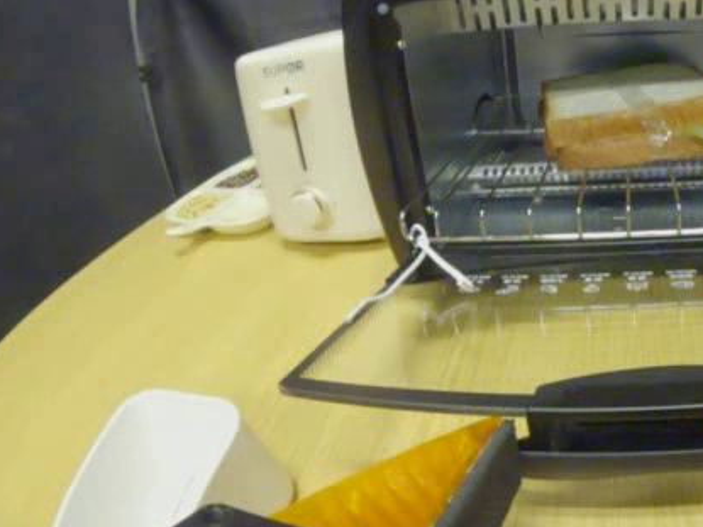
1. Which is closest to the camera between the spot at x=546, y=351 and the spot at x=229, y=209?
the spot at x=546, y=351
2. What's the camera's distance to the spot at x=371, y=500? I need it in m. Round it.
0.12 meters
3. Find the depth of the spot at x=422, y=48. I need it in m. Round it.
0.28 meters
4. depth of the spot at x=586, y=238
I need it in m. Round it.
0.26 meters
5. Which of the spot at x=278, y=114 and the spot at x=388, y=229 is at the front, depth-wise?
the spot at x=388, y=229
6. The spot at x=586, y=238 from the spot at x=422, y=48, distance? I need it in m. Round it.
0.15 meters
7. how far apart the spot at x=229, y=209 and the spot at x=388, y=229
I need it in m. Round it.
0.28 meters
